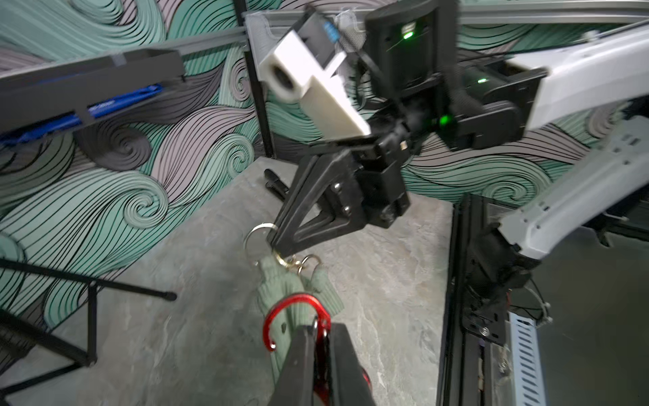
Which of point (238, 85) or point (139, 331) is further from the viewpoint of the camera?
point (238, 85)

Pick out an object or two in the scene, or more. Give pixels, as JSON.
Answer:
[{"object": "carabiner", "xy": [296, 298]}]

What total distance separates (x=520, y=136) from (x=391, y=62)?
0.441 ft

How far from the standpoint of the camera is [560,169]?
572 millimetres

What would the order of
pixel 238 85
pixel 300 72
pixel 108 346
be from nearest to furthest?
pixel 300 72 → pixel 108 346 → pixel 238 85

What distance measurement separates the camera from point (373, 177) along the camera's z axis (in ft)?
0.600

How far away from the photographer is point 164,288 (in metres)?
0.517

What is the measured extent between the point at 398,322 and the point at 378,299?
5.4 cm

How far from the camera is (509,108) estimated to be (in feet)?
0.616

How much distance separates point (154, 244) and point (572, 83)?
834mm

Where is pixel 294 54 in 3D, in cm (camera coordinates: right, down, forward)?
(-1.8, -9.6, 15.4)

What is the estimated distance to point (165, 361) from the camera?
41.1 cm

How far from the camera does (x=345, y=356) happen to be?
0.240 ft

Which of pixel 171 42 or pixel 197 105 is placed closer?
pixel 171 42

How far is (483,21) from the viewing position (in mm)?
453

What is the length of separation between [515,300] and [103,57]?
0.923 m

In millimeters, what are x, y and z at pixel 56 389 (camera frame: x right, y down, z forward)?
(-452, 292, 388)

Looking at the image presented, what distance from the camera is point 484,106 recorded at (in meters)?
0.190
